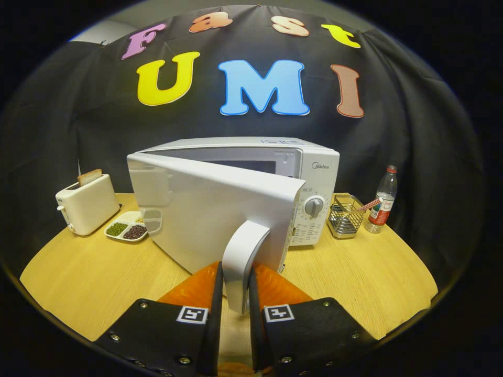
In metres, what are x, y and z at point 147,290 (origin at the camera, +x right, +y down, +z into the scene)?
(-0.185, 0.212, 0.216)

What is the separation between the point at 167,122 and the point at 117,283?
2.184ft

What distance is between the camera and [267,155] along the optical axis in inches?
11.01

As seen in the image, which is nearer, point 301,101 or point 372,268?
point 372,268

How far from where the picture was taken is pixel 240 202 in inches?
5.09

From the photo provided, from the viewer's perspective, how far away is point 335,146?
0.624 meters

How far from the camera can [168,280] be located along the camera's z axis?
0.244 m

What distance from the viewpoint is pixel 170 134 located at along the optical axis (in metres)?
0.620

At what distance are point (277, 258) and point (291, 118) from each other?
618 millimetres

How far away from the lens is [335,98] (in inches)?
21.37

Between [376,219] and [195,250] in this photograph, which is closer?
[195,250]

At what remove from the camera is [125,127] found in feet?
1.876

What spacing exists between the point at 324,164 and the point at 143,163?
28.4cm

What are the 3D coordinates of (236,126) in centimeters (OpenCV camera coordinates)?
(-5.2, -27.7, 63.0)

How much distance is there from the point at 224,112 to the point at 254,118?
0.390 ft

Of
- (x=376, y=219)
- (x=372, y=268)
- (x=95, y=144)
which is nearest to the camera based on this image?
(x=372, y=268)

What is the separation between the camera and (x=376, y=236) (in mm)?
370

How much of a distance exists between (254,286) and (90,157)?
0.987m

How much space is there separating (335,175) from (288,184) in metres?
0.203

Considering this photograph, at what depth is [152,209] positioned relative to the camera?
24.7 centimetres

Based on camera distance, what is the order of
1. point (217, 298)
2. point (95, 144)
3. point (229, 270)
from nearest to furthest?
point (217, 298) < point (229, 270) < point (95, 144)

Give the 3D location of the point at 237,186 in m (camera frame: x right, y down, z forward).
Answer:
(-0.010, -0.002, 0.126)

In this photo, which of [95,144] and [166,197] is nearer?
[166,197]
